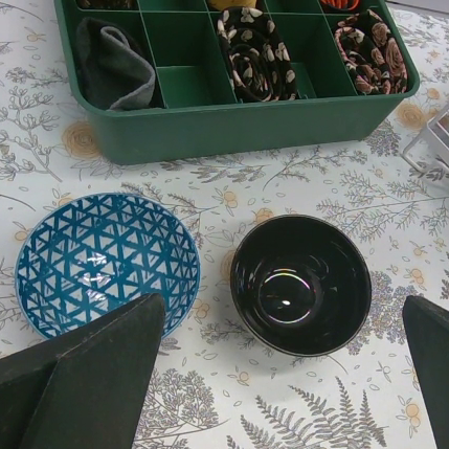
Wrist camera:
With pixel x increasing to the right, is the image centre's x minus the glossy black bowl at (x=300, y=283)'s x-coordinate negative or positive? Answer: Negative
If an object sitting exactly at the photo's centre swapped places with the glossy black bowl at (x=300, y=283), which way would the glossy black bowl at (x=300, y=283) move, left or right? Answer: Left
